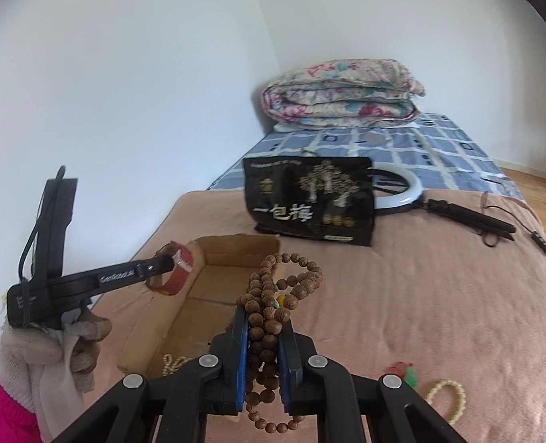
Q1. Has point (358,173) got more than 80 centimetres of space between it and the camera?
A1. no

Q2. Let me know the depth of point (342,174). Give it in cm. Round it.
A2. 37

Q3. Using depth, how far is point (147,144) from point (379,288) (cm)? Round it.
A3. 62

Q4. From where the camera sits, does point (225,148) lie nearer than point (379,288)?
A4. no

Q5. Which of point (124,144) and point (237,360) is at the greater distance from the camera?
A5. point (124,144)

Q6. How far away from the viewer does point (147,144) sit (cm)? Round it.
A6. 57

